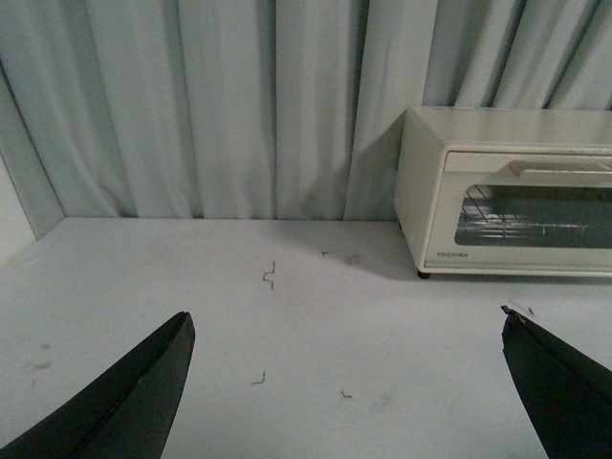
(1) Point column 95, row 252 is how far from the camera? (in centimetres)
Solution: ~57.8 cm.
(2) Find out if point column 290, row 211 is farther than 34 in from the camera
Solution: No.
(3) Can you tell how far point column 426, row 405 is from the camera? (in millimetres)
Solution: ~369 mm.
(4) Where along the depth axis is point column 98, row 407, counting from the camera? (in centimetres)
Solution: ~6.7 cm.
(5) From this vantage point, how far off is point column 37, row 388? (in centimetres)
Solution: ~37.7 cm.
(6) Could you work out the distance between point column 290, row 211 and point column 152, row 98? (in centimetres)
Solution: ~26.9 cm.
